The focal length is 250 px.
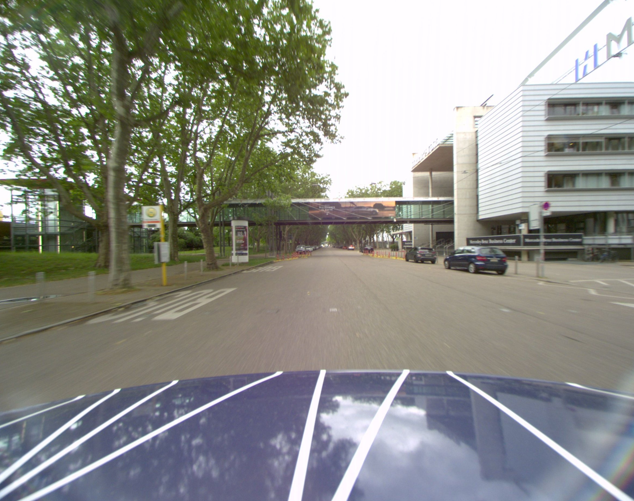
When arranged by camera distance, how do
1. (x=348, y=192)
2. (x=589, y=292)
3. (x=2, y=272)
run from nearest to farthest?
(x=589, y=292)
(x=2, y=272)
(x=348, y=192)

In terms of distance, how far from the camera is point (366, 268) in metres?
16.5

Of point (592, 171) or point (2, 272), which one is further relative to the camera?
point (592, 171)

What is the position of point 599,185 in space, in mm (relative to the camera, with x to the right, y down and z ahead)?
(23407, -5398, 19699)

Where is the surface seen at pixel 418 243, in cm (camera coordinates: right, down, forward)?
(1767, -129, 4239)

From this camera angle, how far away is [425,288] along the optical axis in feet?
29.7

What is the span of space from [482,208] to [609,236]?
9.66m

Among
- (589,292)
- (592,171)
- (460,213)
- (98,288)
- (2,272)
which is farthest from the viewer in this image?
(460,213)

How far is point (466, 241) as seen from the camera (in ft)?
91.8

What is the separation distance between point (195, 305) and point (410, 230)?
4563 cm

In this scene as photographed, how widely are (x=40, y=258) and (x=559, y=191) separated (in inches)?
1535

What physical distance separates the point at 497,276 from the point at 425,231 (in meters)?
31.0

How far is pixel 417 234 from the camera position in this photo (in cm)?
4238

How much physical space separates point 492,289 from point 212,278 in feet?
43.4

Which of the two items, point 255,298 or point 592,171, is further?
point 592,171

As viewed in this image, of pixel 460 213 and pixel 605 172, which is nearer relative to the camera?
pixel 605 172

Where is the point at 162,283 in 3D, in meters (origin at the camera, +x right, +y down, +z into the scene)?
(-7.40, 1.59, 12.04)

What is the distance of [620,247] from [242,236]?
29438 mm

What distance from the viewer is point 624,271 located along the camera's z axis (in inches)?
527

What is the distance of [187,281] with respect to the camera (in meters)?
12.6

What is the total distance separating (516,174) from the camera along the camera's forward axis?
67.0 feet

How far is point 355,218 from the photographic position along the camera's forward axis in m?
37.8

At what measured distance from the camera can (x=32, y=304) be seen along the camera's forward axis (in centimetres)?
798
